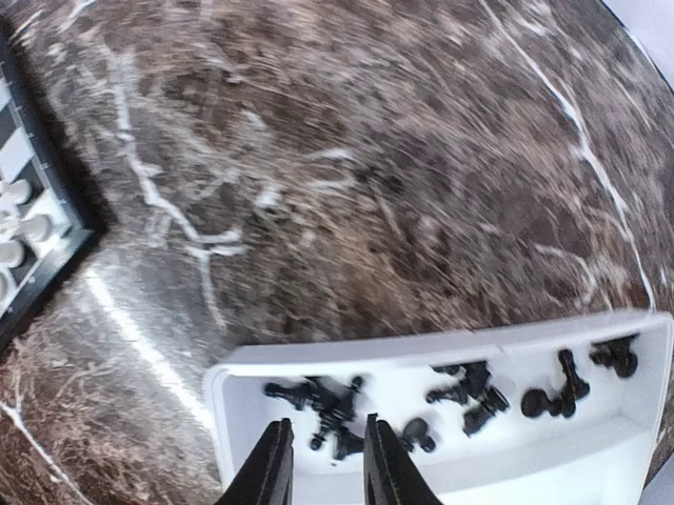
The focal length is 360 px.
> camera to the spot at pixel (538, 194) distance pls
approx. 7.6 in
> Along the viewing direction, how far away is the spot at pixel (176, 68)?
approx. 7.7 in
> I'd like to know the distance between the spot at pixel (591, 97) and the spot at pixel (343, 105).
approx. 7.1 in
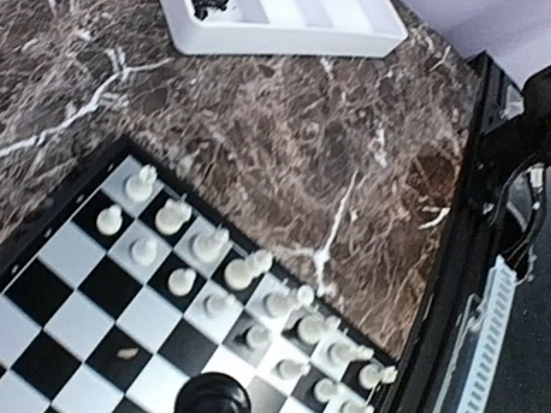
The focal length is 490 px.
> camera to the spot at pixel (377, 323) distance pls
approx. 15.8 in
> Along the viewing direction, how far away is the spot at pixel (364, 204)?
approx. 17.3 in
> I'd like to know the distance between the spot at pixel (53, 68) and the spot at pixel (364, 204).
approx. 11.4 in
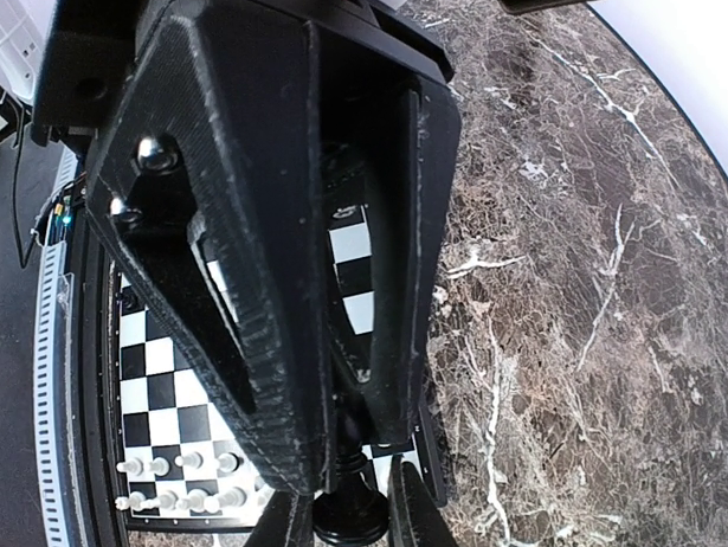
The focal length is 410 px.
> camera to the spot at pixel (328, 45) distance pls
approx. 2.5 in
> Along the viewing direction, how far away is the spot at pixel (47, 423)?
approx. 12.9 in
> I'd like to know the distance between the spot at pixel (482, 345) and the spot at pixel (510, 230).
approx. 4.2 in
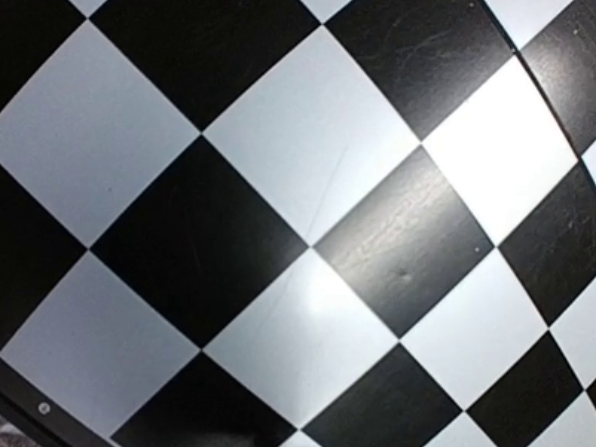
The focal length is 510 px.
> camera to the spot at pixel (58, 349) distance pls
approx. 3.8 in
> Along the viewing direction, how far away is the spot at pixel (64, 345)?
approx. 3.8 in
> I'd like to know the distance between the spot at pixel (363, 5) and the spot at pixel (64, 345).
approx. 3.6 in
